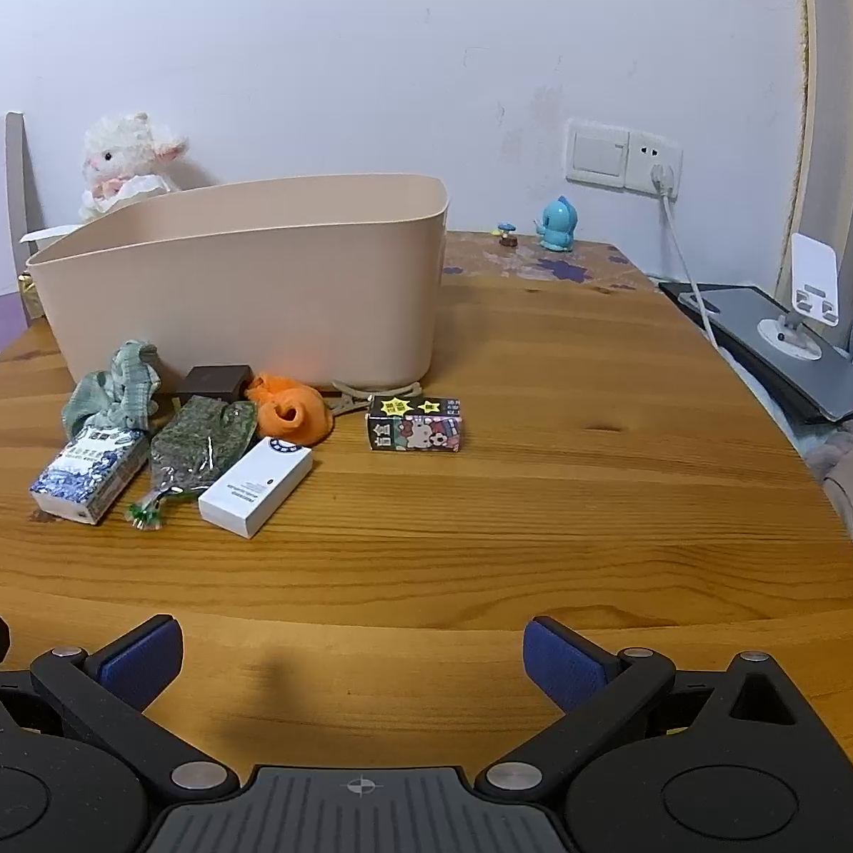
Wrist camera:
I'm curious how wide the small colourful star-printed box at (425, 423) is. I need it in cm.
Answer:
3.0
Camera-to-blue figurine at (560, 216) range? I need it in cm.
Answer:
56.5
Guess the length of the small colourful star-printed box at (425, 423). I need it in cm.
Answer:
5.2
